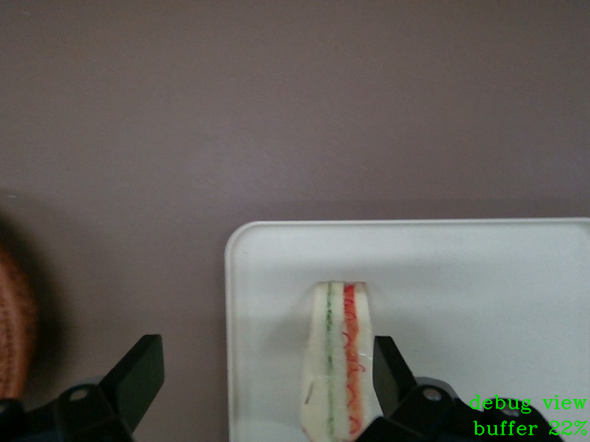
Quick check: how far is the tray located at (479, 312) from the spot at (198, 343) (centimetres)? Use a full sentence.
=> The tray located at (479, 312) and the spot at (198, 343) sit about 28.2 cm from each other.
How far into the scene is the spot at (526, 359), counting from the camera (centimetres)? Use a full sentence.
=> From the lens, the spot at (526, 359) is about 35.2 cm away.
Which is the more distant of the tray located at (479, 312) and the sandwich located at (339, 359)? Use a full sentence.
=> Between the tray located at (479, 312) and the sandwich located at (339, 359), the one lying at greater depth is the tray.
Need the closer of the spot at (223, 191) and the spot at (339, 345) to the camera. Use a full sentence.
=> Between the spot at (223, 191) and the spot at (339, 345), the lens is nearest to the spot at (339, 345).
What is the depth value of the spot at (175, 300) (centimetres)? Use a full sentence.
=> The distance between the lens and the spot at (175, 300) is 36.0 cm.
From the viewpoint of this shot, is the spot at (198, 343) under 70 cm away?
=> yes
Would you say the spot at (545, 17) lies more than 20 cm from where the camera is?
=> yes
